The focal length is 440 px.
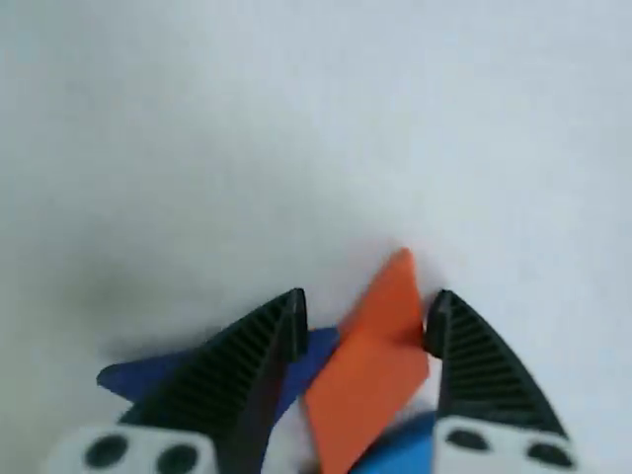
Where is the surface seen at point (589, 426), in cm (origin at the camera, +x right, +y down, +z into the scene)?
(8.0, 5.8, 13.8)

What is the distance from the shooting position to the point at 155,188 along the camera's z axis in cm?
11.3

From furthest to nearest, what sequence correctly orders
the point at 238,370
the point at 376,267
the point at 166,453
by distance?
the point at 376,267 > the point at 238,370 > the point at 166,453

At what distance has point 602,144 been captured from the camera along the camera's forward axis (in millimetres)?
113

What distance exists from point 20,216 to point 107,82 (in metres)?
0.042

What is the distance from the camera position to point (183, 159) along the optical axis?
0.366ft

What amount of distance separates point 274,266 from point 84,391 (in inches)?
2.73

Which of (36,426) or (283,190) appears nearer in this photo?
(283,190)

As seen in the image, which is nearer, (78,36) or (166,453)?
(166,453)

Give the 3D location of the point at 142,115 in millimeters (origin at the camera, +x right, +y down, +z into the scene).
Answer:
(-45, -30, 109)

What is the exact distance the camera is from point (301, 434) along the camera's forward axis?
14.0 centimetres

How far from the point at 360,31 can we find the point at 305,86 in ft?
0.059

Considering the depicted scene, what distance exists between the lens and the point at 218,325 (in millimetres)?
124

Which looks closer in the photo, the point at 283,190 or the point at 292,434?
the point at 283,190

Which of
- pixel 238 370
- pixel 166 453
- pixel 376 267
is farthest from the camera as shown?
pixel 376 267

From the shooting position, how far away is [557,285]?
0.409 ft

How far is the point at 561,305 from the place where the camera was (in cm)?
12.6

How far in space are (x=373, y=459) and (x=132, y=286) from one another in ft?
0.299

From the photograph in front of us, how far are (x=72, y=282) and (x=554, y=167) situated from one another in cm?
13.0

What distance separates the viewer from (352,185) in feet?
0.372

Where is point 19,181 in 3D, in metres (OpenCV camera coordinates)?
(-0.077, -0.014, 0.111)

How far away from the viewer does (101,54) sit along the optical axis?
10.5 cm
